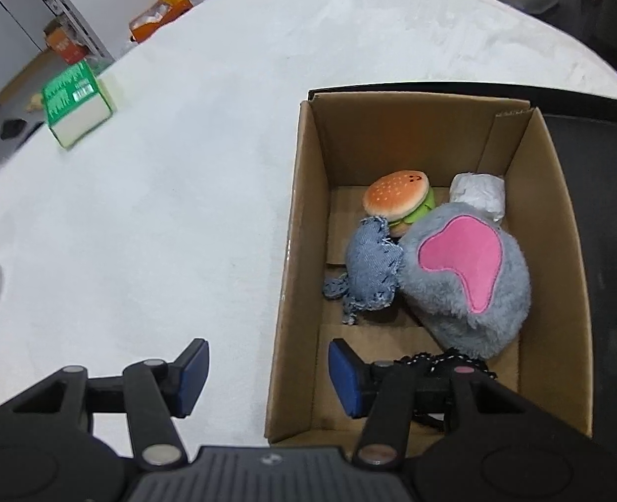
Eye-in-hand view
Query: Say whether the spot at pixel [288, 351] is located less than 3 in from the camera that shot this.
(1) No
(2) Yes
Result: 1
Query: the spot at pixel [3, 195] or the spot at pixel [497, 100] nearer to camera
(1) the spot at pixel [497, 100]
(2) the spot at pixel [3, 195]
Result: 1
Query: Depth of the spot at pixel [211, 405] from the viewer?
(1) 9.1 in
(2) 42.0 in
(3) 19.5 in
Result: 1
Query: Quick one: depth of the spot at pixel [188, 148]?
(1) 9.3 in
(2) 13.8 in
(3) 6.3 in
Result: 2
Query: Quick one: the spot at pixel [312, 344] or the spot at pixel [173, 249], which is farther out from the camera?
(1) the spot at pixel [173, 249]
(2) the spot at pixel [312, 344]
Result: 1
